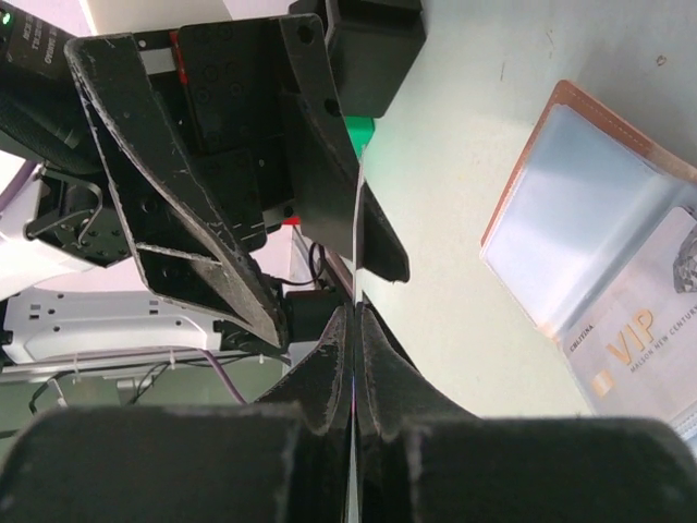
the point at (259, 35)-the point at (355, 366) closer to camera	the point at (355, 366)
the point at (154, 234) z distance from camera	7.5 inches
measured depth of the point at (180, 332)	19.2 inches
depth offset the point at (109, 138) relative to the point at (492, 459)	5.6 inches
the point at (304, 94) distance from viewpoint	7.6 inches
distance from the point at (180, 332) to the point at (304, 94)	14.2 inches
